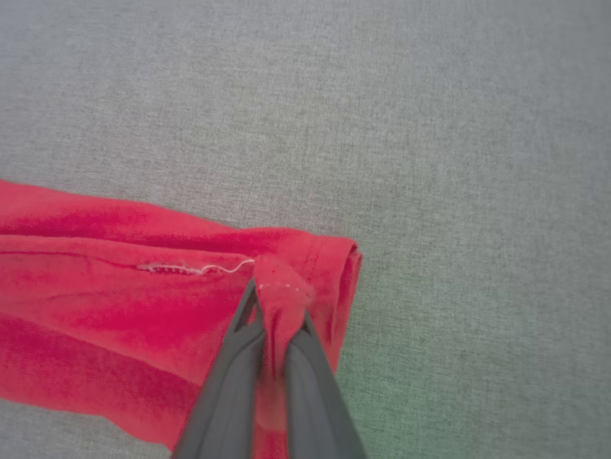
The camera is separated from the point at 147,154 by 169 mm.
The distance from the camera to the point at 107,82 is 185 mm.
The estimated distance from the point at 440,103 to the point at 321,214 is 103 mm.
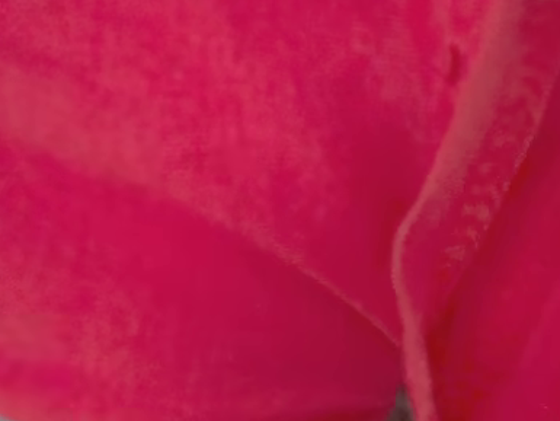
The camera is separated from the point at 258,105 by 98 mm.
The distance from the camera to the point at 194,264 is 98 mm.
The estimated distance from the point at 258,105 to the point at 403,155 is 20 mm.
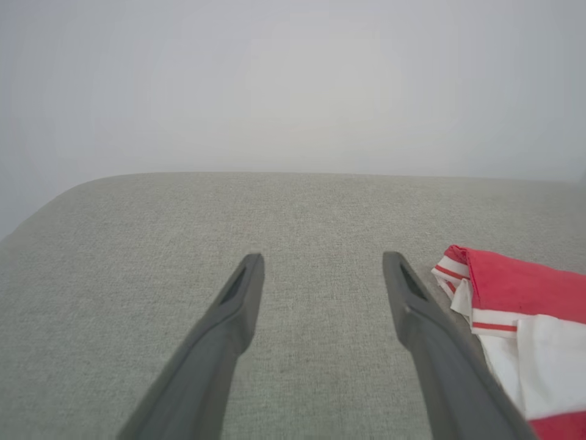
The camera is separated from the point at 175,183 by 432 mm.
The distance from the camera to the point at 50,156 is 636 mm.
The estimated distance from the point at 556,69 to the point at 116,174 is 907 mm.
